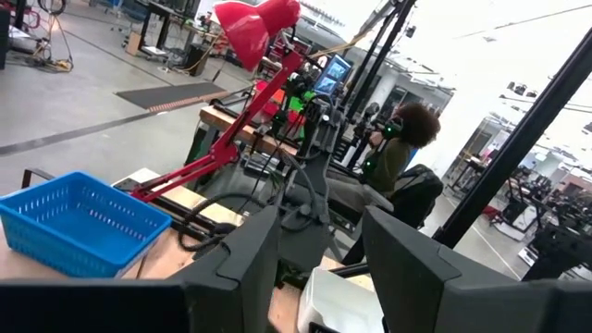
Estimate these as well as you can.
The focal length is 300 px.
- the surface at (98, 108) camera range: 2905 millimeters.
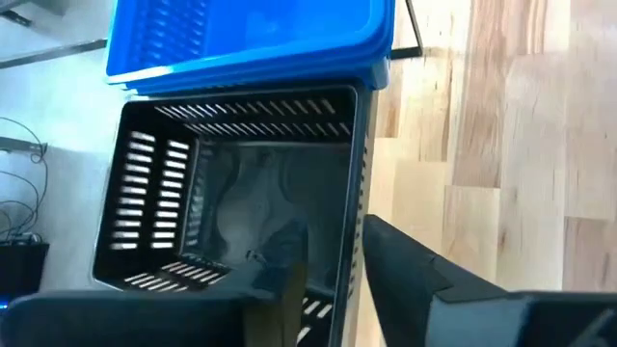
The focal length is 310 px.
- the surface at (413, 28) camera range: 307 millimeters.
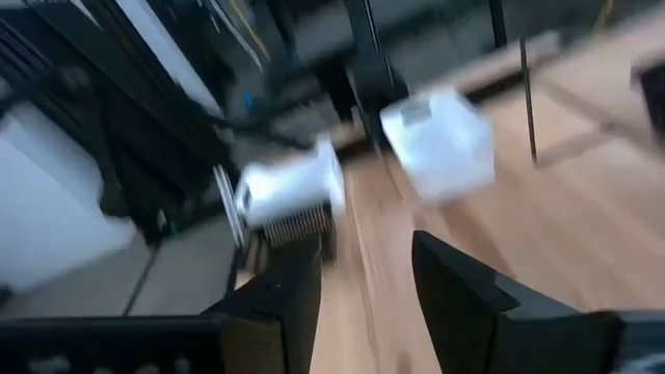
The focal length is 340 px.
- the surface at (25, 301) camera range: 2946 millimeters.
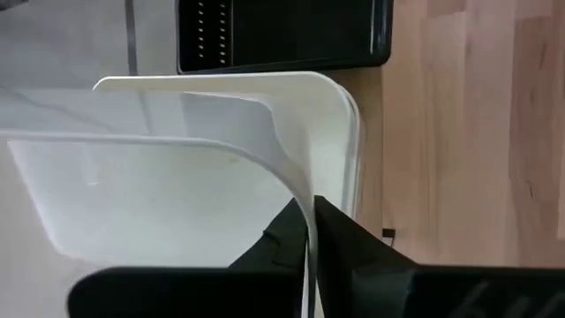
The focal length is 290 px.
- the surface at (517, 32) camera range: 298 millimeters.
